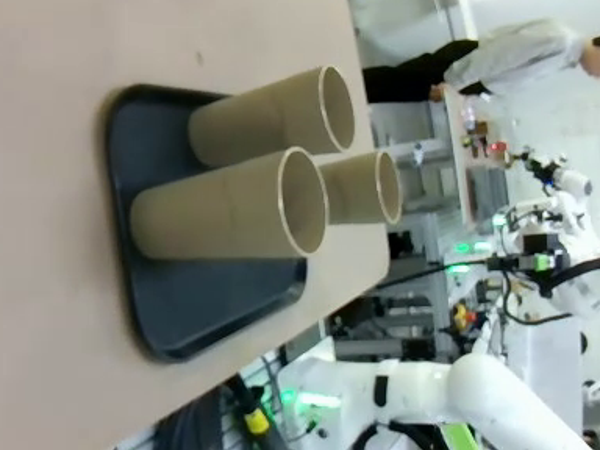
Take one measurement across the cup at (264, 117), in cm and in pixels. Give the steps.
Actual size: about 16.9 cm
Edge pixels: (189, 126), (352, 107)
Size in pixels = sqrt((352 - 189)^2 + (126 - 107)^2) = 164 px
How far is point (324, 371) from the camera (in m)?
1.02
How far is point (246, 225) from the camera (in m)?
0.43
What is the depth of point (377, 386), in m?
0.95
